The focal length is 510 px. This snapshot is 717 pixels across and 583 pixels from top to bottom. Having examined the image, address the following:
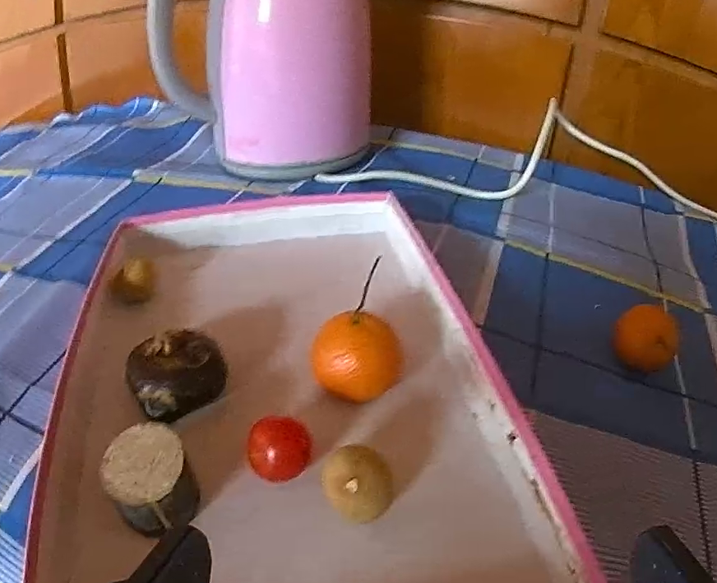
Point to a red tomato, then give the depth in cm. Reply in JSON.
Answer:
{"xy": [279, 448], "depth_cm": 17.9}

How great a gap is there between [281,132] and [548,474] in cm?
34.6

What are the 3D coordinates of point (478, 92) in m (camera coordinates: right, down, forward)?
(0.128, -0.229, 0.530)

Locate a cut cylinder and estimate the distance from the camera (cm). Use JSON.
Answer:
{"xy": [147, 477], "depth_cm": 16.1}

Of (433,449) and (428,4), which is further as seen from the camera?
(428,4)

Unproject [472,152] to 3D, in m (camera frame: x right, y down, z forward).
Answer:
(0.115, -0.148, 0.509)

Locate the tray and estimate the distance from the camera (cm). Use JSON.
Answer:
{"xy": [510, 430], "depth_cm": 18.9}

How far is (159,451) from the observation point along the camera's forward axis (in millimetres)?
169

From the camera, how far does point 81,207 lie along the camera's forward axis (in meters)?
0.416

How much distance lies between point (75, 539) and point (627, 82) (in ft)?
1.961

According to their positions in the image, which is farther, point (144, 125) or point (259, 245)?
point (144, 125)

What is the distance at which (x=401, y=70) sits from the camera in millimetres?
545

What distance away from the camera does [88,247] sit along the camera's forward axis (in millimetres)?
356

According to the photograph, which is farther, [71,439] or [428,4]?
[428,4]

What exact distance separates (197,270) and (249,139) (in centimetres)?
15.5

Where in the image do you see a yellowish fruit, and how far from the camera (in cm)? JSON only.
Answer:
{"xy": [356, 481], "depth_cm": 16.6}

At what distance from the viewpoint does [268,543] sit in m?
0.168

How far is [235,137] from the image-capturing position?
0.422 metres

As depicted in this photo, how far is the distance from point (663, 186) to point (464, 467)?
0.418 m

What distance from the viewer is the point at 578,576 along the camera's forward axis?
13.6 centimetres

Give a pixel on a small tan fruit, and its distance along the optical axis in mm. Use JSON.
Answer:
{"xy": [131, 281], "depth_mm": 275}

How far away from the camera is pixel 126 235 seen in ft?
1.028
